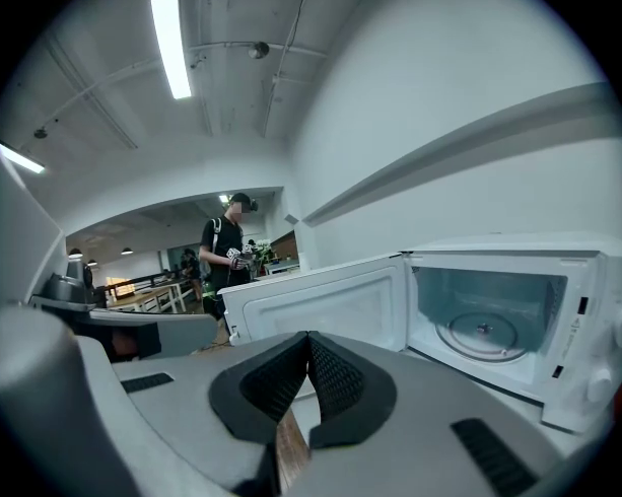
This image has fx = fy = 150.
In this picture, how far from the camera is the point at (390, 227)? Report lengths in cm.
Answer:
117.3 cm
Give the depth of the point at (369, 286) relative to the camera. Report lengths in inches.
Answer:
10.9 in
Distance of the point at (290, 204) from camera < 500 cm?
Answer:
Yes
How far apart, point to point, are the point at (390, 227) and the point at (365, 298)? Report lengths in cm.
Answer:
107.9 cm
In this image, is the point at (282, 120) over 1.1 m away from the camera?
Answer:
Yes
